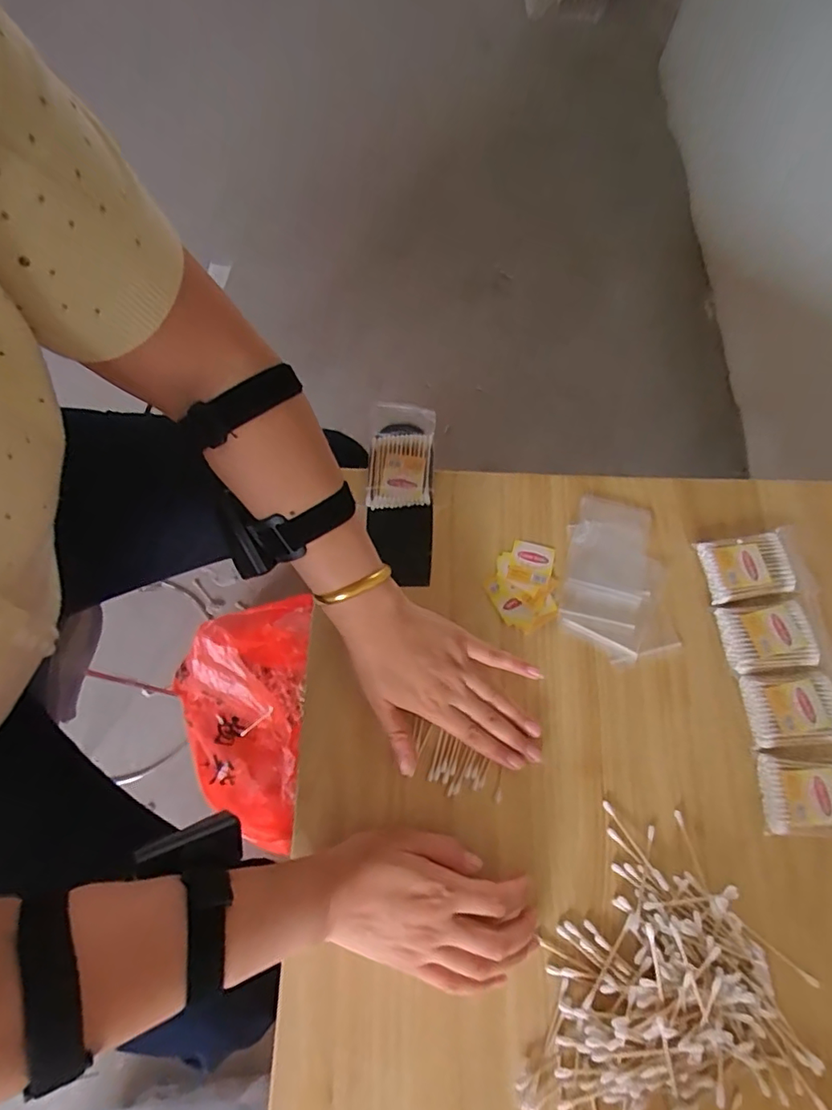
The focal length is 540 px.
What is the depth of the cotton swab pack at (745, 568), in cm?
49.5
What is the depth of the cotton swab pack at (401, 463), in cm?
53.9
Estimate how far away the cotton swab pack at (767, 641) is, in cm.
46.9
